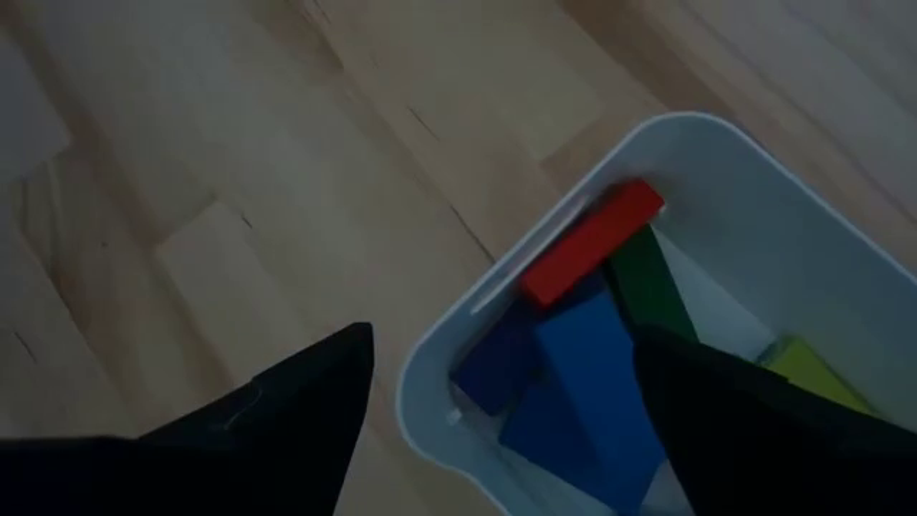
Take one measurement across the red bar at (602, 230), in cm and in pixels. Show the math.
True size ≈ 6.2 cm
Edge pixels: (529, 296), (649, 189)
Size in the image = √((649 − 529)² + (296 − 189)²) = 161 px
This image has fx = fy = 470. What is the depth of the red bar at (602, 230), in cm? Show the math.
Depth = focal length × true size / size in the image = 470 × 6.2 / 161 = 18.1 cm
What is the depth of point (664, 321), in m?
0.187
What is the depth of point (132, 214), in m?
0.241
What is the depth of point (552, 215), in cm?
14.3
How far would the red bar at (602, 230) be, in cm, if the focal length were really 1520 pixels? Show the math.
Depth = focal length × true size / size in the image = 1520 × 6.2 / 161 = 58.5 cm
